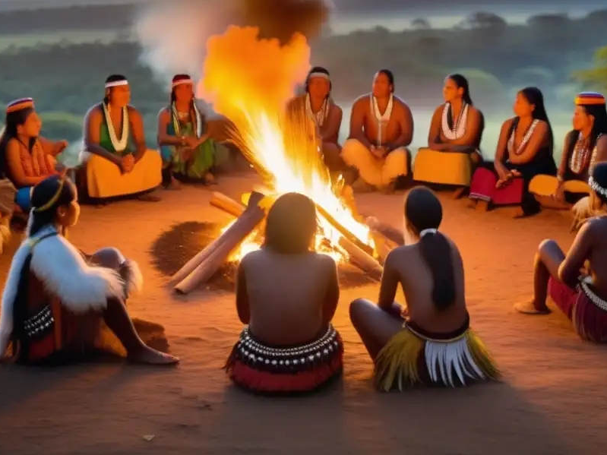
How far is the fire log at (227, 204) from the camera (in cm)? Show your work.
Endpoints: (211, 194), (244, 211)
True span ≈ 30.7 cm
Span in the image = sqrt((244 - 211)^2 + (211 - 194)^2) = 37 px
Focal length ≈ 900 px
Depth = focal length * true span / span in the image = 900 * 30.7 / 37 = 746.8 cm
